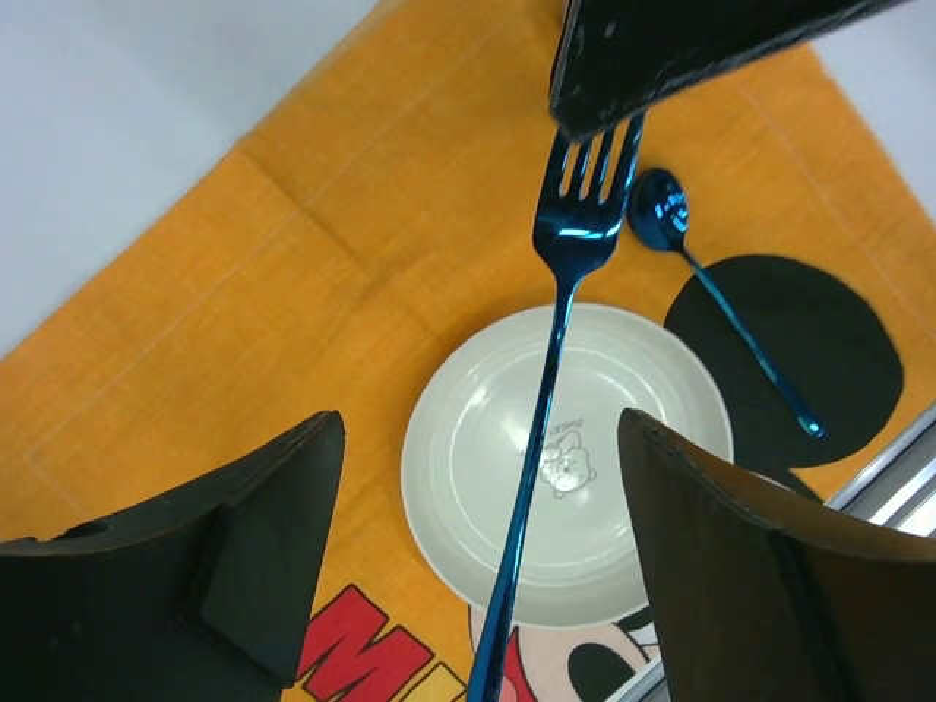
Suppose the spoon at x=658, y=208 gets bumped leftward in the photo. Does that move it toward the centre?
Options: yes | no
yes
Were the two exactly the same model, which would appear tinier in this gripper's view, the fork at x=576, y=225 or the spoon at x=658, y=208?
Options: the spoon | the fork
the spoon
